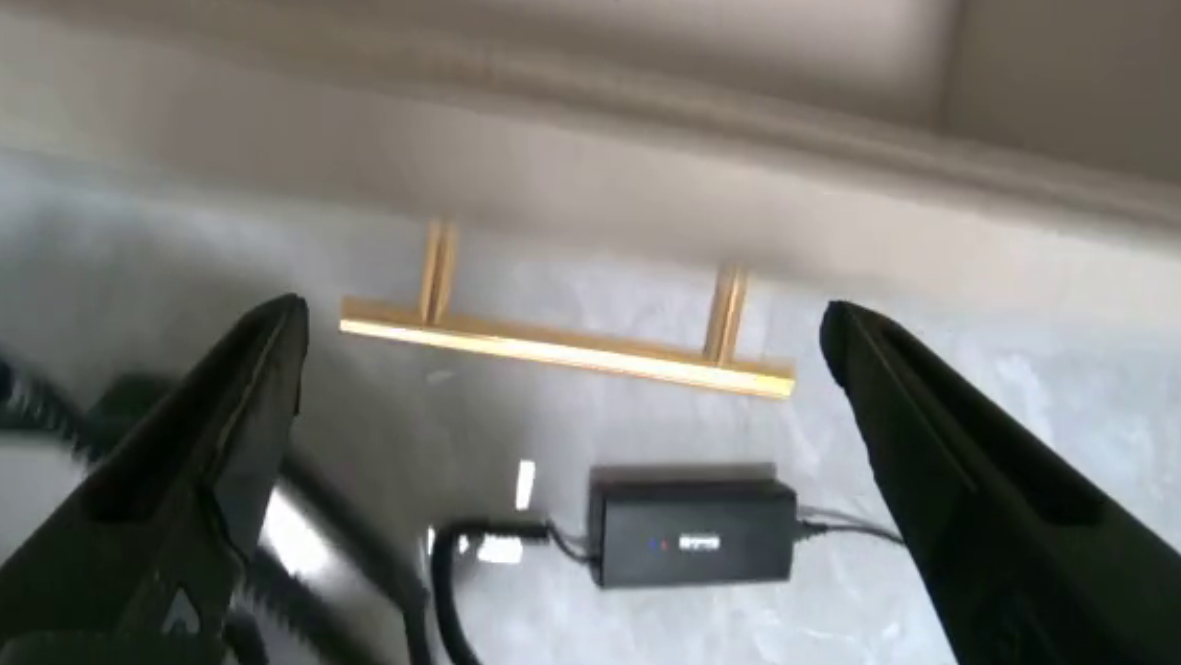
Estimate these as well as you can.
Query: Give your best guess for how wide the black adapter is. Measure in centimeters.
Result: 10.6 cm
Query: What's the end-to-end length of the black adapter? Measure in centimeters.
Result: 21.3 cm
